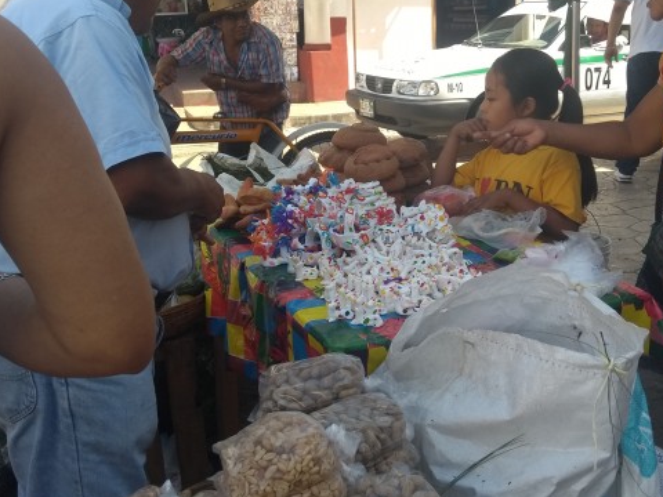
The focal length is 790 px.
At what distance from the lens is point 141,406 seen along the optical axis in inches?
76.4

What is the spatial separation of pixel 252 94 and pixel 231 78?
0.20m

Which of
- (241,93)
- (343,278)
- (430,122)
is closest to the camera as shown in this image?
(343,278)

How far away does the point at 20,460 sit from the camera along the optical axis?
1.98 meters

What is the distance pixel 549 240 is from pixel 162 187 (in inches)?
58.4

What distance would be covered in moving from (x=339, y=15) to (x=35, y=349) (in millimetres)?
10580

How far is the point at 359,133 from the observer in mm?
3161

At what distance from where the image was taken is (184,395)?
2862 mm

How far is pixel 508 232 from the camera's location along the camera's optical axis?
8.66 ft

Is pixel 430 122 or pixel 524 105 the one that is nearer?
pixel 524 105

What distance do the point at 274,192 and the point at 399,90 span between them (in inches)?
230

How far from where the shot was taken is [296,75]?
11496 mm

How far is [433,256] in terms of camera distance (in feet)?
7.55

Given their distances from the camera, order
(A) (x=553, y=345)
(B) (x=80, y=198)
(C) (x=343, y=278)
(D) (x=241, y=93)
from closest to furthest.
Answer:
1. (B) (x=80, y=198)
2. (A) (x=553, y=345)
3. (C) (x=343, y=278)
4. (D) (x=241, y=93)

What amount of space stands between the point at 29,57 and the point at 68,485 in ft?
4.42

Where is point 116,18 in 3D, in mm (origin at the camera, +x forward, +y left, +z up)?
(1833, 487, 525)

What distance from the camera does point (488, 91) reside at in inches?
121

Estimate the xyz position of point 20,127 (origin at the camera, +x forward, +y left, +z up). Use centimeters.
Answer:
(88, 34, 13)

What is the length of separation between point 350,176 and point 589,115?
671 cm

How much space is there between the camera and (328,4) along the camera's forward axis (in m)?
10.9

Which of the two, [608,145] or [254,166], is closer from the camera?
[608,145]

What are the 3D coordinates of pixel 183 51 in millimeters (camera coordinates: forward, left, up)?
(5904, 1090, 1454)

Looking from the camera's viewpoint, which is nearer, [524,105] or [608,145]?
[608,145]
